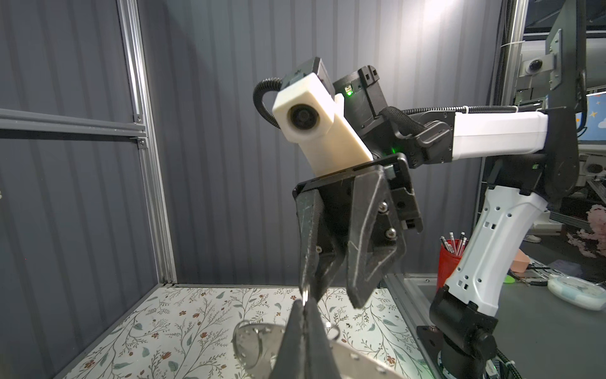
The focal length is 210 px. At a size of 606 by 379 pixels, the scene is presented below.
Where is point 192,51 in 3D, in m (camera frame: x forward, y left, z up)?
(0.603, 0.314, 0.368)

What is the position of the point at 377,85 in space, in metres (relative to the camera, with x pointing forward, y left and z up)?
(0.233, -0.082, 0.107)

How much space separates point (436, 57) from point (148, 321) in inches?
39.26

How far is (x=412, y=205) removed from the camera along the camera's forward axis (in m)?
0.170

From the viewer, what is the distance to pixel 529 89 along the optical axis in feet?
1.792

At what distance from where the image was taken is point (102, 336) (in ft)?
1.655

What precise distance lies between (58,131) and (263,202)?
18.45 inches

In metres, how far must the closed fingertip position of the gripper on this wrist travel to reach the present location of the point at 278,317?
0.513

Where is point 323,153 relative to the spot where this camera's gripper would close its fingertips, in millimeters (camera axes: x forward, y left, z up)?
(81, -17, 79)

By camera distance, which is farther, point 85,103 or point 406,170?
point 85,103

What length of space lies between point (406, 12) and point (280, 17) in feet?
1.108

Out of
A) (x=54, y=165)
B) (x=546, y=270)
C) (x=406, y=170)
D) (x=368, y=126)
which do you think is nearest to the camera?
(x=406, y=170)

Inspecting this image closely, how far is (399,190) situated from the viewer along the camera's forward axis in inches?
6.64

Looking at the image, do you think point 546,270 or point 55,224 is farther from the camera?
point 546,270

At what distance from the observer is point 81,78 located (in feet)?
1.549

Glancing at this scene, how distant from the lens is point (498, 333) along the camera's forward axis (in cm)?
47.9

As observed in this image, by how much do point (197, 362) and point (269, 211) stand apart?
0.376 meters

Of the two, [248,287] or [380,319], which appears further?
[248,287]

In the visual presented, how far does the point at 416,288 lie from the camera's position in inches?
24.93

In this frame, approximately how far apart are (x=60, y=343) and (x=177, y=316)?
20.8 cm

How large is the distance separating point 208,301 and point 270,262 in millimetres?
203

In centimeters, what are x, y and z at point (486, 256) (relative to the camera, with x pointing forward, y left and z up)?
(34.7, -29.9, -10.2)

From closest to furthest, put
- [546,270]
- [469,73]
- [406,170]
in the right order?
[406,170] → [469,73] → [546,270]

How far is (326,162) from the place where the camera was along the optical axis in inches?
7.14

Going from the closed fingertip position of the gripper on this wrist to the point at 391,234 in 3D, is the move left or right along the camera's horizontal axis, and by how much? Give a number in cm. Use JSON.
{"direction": "right", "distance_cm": 6.6}

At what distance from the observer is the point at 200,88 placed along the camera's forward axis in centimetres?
62.0

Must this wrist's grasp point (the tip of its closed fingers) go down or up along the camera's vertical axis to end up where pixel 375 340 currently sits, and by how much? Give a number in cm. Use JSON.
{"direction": "down", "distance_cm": 25.9}
